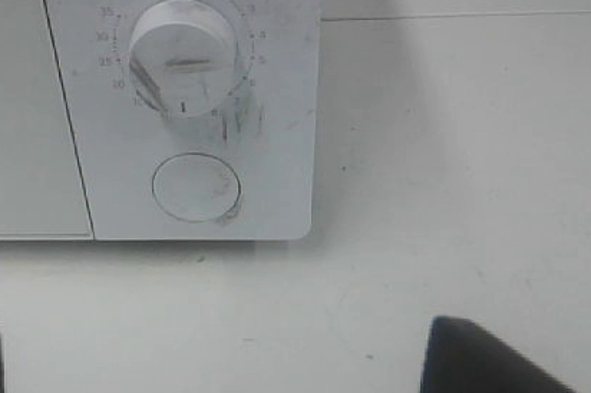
To reach the round button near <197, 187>, the microwave near <2, 53> would have to move horizontally in the image, toward the right.
the on-screen vertical direction for getting the round button to the microwave near <2, 53> is up
